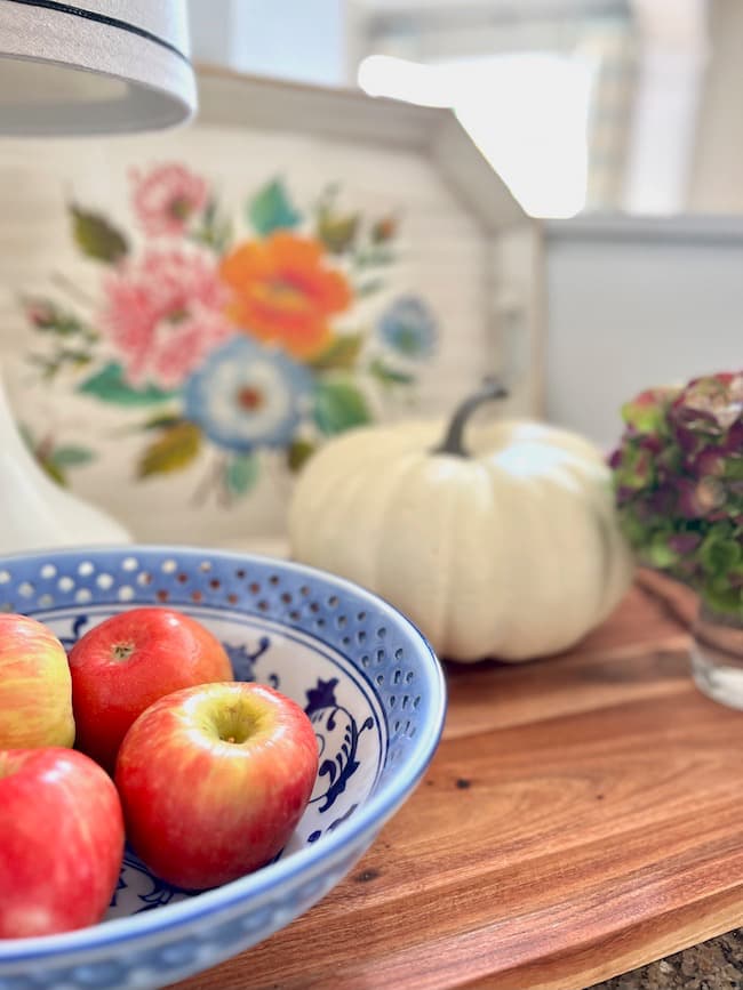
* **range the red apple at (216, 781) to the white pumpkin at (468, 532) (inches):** 7.8
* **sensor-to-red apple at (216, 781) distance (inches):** 17.8
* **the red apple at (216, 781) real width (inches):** 3.1
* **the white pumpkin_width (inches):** 6.6
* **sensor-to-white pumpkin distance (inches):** 23.6
